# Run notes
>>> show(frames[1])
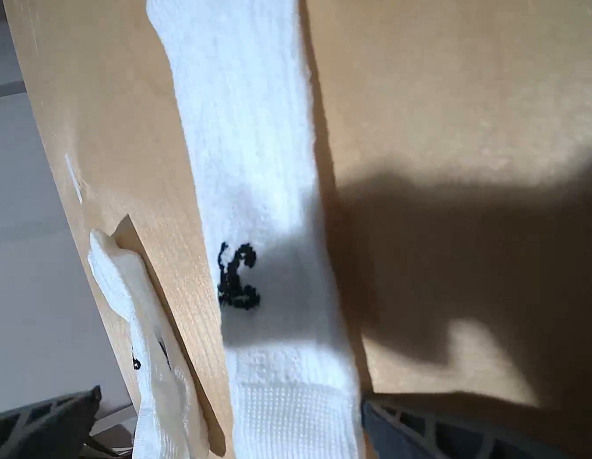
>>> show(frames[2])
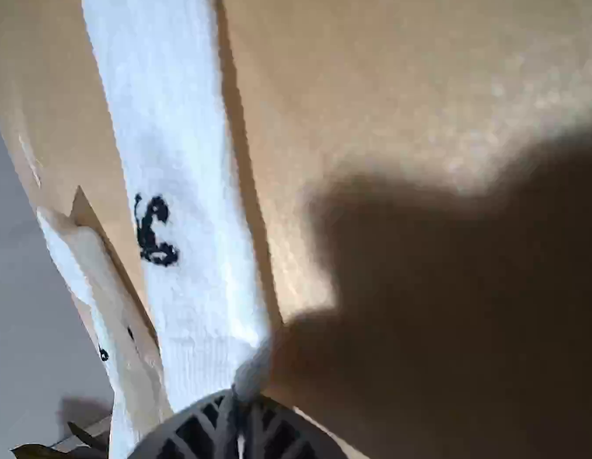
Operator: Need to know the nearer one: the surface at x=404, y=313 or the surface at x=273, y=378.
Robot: the surface at x=404, y=313
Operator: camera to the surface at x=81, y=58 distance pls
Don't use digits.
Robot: fifteen centimetres
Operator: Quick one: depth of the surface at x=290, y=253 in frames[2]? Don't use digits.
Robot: nine centimetres
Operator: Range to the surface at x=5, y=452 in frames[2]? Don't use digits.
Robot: one hundred twenty-nine centimetres
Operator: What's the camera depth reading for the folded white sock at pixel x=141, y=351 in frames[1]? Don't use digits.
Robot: twenty-three centimetres
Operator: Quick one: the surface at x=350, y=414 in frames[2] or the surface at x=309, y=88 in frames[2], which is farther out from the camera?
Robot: the surface at x=350, y=414 in frames[2]
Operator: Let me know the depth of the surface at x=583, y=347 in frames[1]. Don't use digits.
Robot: seven centimetres
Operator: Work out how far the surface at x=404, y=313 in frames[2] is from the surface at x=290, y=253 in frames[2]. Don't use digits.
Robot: three centimetres
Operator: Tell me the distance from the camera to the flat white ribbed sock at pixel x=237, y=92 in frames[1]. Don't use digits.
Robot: twelve centimetres
